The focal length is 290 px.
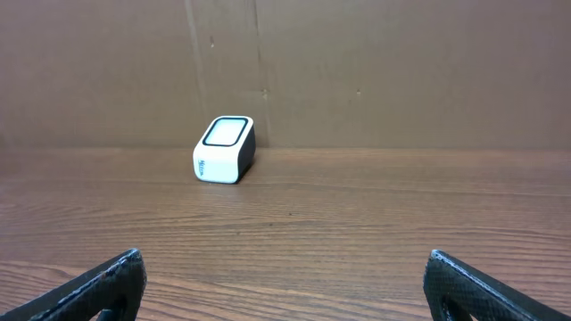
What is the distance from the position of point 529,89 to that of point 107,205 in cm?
77.2

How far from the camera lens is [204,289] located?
31.7cm

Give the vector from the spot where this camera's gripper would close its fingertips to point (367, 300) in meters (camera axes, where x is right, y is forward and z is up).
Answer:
(0.085, 0.194, -0.107)

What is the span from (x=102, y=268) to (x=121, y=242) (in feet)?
1.242

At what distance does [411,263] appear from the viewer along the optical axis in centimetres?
32.7

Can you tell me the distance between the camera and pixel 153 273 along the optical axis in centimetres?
34.2

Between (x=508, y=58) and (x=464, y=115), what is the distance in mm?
116

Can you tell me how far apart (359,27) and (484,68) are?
237 millimetres

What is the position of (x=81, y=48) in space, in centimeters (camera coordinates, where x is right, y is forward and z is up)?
(-46.5, 66.3, 25.6)

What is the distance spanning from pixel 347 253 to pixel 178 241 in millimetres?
224

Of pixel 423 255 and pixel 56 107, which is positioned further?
pixel 56 107

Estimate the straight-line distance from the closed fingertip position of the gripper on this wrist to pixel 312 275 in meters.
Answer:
0.248

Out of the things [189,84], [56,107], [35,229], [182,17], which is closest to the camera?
[35,229]

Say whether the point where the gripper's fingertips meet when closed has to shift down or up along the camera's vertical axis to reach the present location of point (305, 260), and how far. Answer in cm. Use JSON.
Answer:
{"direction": "down", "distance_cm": 8.6}

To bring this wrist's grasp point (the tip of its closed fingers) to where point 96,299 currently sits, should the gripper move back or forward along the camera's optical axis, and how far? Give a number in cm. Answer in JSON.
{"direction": "back", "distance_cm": 2.3}

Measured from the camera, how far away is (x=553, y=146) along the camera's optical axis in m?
0.547

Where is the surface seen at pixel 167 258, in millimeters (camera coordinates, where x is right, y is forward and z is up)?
(-146, 364, -125)

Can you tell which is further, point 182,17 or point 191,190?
point 182,17

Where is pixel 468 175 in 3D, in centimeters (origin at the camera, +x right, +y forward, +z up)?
(31.5, 48.6, -2.7)

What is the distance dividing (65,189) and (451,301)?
66.6 centimetres

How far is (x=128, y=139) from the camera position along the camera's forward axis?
0.737m

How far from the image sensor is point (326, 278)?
1.042 ft

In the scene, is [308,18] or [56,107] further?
[56,107]

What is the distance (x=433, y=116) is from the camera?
0.568 meters

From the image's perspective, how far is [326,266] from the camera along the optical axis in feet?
1.094

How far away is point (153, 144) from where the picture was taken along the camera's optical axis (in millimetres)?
726

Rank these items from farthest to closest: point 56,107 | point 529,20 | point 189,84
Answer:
point 56,107 → point 189,84 → point 529,20
